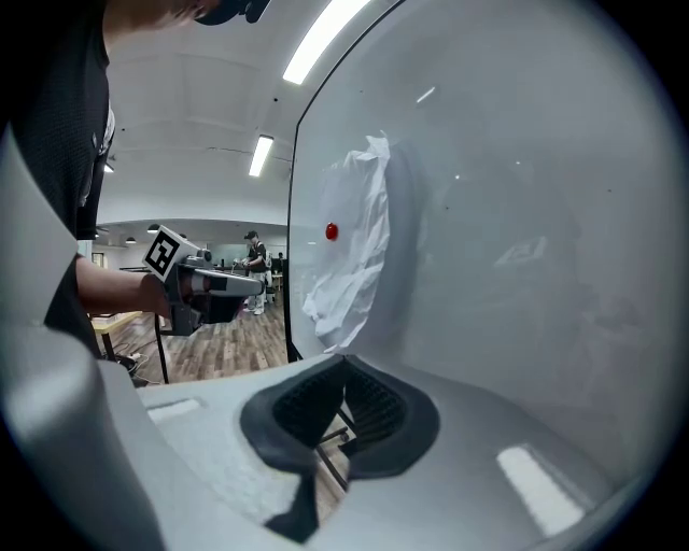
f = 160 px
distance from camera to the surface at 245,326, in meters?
2.667

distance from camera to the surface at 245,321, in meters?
2.914

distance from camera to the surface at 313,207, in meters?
0.366

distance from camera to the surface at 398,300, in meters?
0.169

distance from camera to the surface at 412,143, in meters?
0.140

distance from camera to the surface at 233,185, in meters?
3.243

